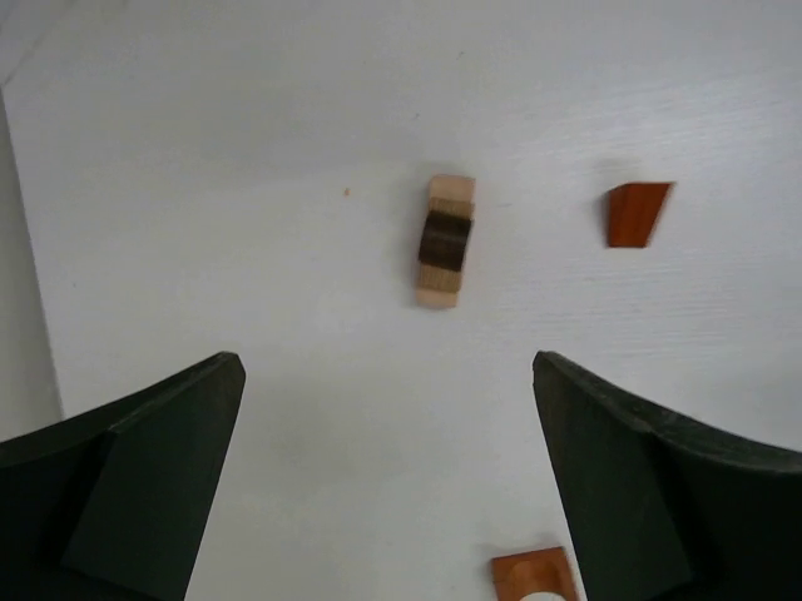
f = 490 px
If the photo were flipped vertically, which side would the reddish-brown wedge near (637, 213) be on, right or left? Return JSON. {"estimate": "right"}
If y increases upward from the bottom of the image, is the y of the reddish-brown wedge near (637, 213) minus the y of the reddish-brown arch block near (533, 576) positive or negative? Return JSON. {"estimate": "positive"}
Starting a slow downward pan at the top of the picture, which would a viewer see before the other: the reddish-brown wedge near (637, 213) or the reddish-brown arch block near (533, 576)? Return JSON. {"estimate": "the reddish-brown wedge"}
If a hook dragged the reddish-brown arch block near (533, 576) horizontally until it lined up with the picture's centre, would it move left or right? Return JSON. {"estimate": "left"}
